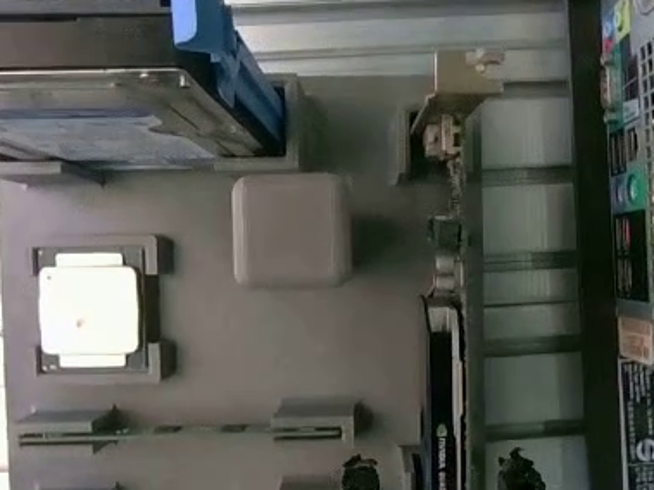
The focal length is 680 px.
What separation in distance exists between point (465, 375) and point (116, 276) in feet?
0.519

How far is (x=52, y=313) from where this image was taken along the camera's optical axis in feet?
0.997

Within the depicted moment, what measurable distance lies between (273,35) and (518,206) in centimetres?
13.7

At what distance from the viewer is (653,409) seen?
0.931ft

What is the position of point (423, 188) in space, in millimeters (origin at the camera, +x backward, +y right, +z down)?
(-308, 44, -25)

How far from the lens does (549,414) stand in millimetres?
305

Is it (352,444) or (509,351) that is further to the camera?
(509,351)

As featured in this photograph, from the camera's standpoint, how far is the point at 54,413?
1.015 feet

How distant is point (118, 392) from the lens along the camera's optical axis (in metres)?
0.317

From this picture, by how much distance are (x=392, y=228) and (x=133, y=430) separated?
5.64 inches

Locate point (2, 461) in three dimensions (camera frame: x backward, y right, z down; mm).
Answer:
(-329, -150, 101)

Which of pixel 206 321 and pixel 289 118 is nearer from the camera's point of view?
pixel 289 118

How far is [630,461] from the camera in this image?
0.937ft

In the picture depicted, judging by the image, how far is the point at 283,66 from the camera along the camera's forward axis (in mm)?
321

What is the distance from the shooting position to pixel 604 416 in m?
0.289

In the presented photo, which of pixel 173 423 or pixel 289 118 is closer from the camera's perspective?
pixel 289 118

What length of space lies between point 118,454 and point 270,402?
0.240 feet

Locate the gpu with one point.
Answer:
[444,432]
